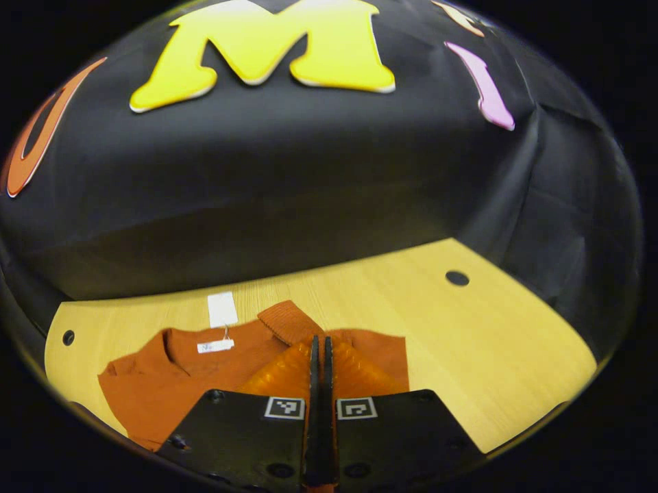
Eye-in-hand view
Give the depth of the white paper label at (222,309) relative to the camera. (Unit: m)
0.320 m
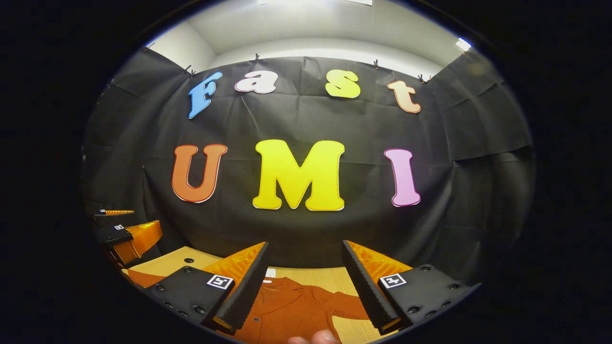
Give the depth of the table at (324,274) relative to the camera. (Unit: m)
0.550 m
